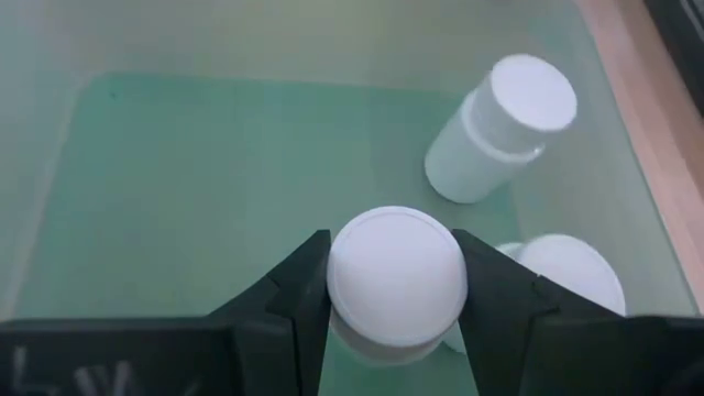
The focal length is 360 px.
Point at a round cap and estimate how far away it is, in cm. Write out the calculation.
Position in the image: (397, 273)
Edges: (397, 207), (397, 345)
Apparent span = 345 - 207 = 138 px
True span ≈ 3.5 cm
Depth = focal length * true span / apparent span = 360 * 3.5 / 138 = 9.1 cm
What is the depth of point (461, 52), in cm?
23.8
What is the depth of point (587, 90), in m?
0.24
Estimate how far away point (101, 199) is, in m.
0.16
